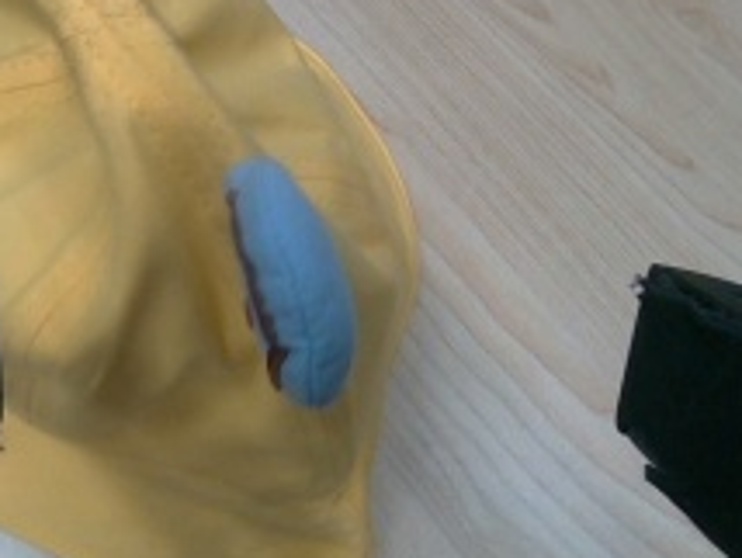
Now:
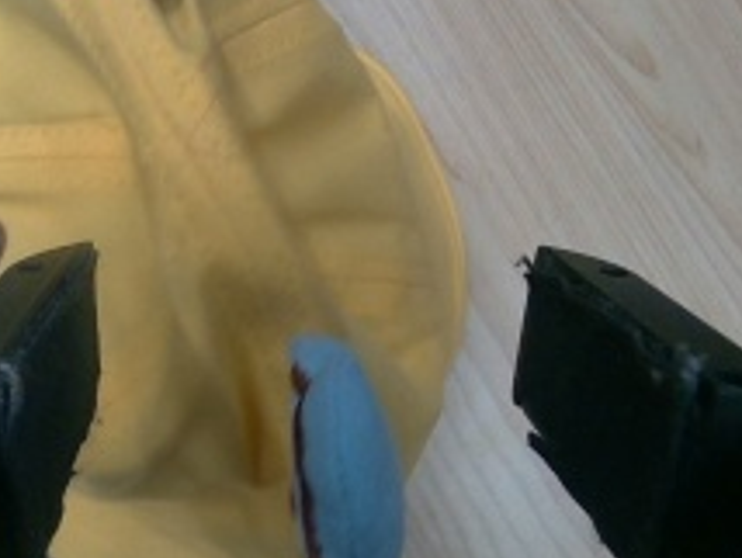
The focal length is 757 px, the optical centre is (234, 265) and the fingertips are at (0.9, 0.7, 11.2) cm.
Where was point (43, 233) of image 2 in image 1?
out of view
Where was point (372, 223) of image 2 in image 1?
[303, 130]
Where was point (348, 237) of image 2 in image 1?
[283, 138]
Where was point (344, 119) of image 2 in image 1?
[260, 45]
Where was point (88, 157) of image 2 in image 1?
[26, 87]
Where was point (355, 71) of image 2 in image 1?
[262, 4]
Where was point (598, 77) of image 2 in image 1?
[498, 28]
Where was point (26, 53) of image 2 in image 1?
out of view
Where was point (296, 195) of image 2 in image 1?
[229, 100]
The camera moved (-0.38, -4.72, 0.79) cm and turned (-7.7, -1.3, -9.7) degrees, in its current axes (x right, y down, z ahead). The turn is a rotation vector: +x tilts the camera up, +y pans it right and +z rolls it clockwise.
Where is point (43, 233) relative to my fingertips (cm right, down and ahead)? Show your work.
Match in image 1: out of view, so can't triangulate
Depth by eye: about 15.8 cm
Right of the camera = (x - centre x) * depth / focal length = (43 - 234) * 15.8 / 757 = -4.0 cm
Down from the camera = (y - centre y) * depth / focal length = (233 - 265) * 15.8 / 757 = -0.7 cm
From the fingertips = (right, down, depth) - fingertips = (-4.0, -0.7, 15.8) - (0.9, 0.7, 11.2) = (-4.9, -1.4, 4.6) cm
Between the fingers? no
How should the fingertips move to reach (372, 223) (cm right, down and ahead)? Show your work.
Match in image 1: (303, 130)
Lens distortion: small
Corrected for the turn = (303, 130) rotated by (7.7, 1.3, 9.7) degrees = (354, 38)
Shift in y = 38 - 223 = -185 px
Pixels from centre = 38 - 265 = -227 px
Depth = (focal length * move down - pixels from centre * move ahead) / shift = (757 * (-4.72) - (-227) * 0.79) / (-185) = (-3573.04 - (-179.33)) / (-185) = -3393.71 / (-185) = 18.3 cm
Right of the camera = (x - centre x) * depth / focal length = (372 - 234) * 18.3 / 757 = 3.3 cm
Down from the camera = (y - centre y) * depth / focal length = (223 - 265) * 18.3 / 757 = -1.0 cm
From the fingertips = (right, down, depth) - fingertips = (3.3, -1.0, 18.3) - (0.9, 0.7, 11.2) = (2.4, -1.7, 7.1) cm
Between the fingers? no
